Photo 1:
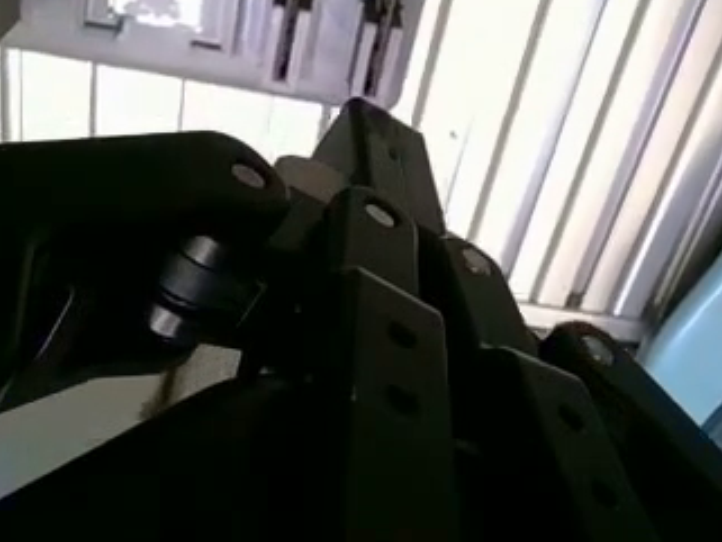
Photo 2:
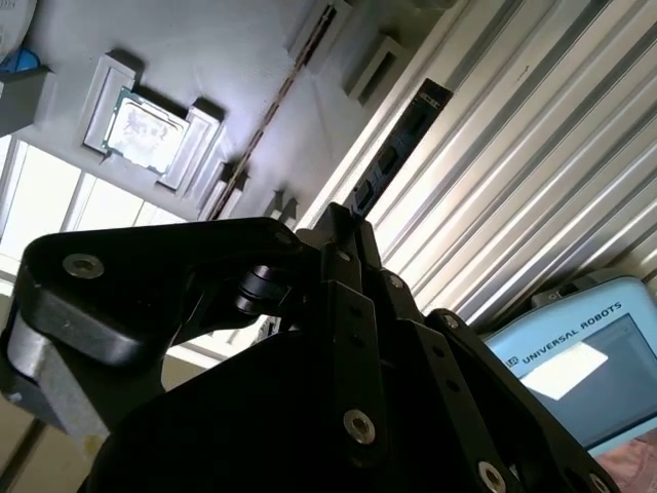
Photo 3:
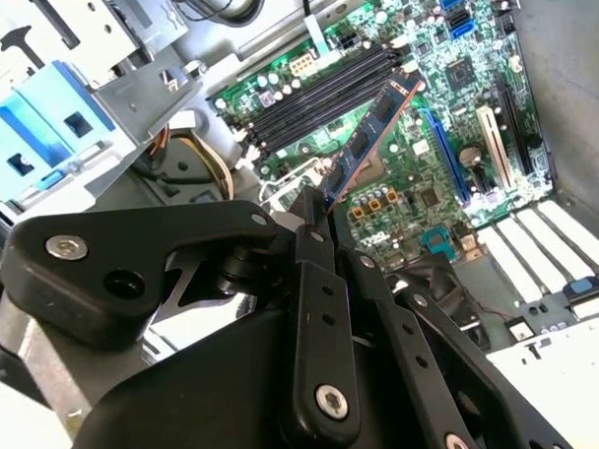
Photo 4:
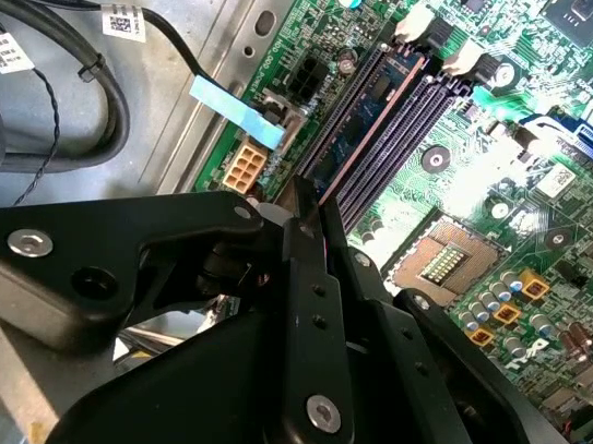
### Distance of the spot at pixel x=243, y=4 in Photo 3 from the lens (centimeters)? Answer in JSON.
{"estimate_cm": 31}

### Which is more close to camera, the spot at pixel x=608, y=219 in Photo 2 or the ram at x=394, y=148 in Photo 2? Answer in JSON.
{"estimate": "ram at x=394, y=148 in Photo 2"}

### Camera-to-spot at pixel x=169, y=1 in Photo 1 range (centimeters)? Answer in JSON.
{"estimate_cm": 34}

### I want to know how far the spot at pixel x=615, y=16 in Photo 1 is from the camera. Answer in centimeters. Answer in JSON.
{"estimate_cm": 36}

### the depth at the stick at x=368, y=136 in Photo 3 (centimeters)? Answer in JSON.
{"estimate_cm": 15}

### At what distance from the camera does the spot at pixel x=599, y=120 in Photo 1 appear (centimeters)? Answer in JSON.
{"estimate_cm": 39}

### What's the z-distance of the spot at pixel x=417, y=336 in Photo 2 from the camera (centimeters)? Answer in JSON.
{"estimate_cm": 9}

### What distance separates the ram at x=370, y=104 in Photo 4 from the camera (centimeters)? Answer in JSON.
{"estimate_cm": 16}

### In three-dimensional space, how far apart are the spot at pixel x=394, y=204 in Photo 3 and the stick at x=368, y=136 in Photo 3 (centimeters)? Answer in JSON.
{"estimate_cm": 25}

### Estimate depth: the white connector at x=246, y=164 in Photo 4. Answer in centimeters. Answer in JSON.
{"estimate_cm": 16}

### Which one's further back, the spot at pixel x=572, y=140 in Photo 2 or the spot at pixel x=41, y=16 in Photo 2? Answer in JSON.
{"estimate": "spot at pixel x=572, y=140 in Photo 2"}

